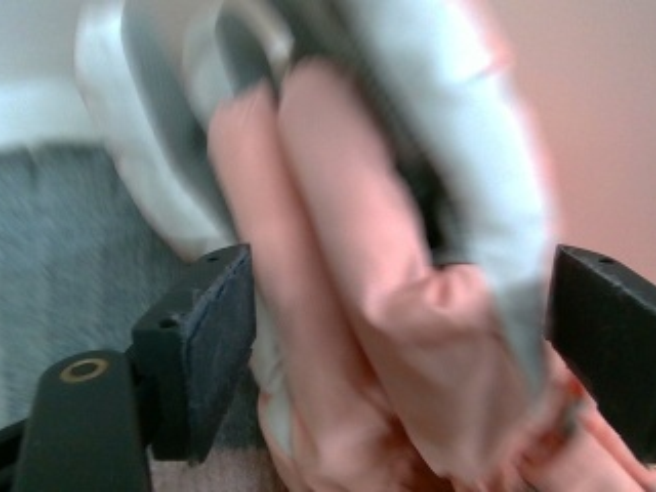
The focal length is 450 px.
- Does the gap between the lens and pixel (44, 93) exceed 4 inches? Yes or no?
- yes
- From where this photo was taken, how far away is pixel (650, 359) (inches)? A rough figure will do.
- approximately 3 inches
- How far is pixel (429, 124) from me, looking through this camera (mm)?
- approximately 84 millimetres
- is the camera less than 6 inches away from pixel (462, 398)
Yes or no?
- yes
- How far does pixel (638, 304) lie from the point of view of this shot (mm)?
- approximately 69 millimetres
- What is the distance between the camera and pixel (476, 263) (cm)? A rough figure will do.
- approximately 9 centimetres
